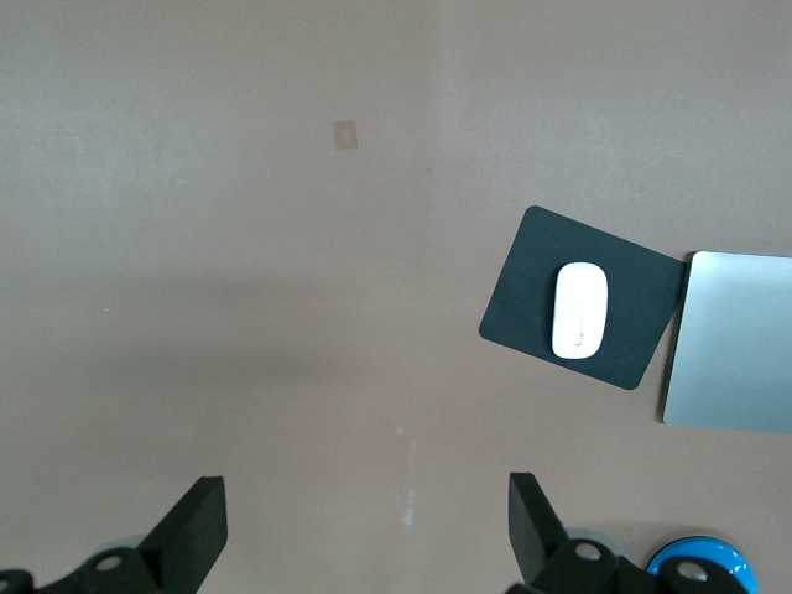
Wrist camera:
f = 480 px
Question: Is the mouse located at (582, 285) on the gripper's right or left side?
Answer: Right, I think.

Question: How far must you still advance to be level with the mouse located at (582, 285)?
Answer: 0.375 m ahead.

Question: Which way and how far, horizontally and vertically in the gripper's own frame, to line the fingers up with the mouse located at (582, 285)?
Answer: It's 0.213 m right and 0.049 m up in the gripper's frame.

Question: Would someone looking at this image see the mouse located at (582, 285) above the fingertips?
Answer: Yes.

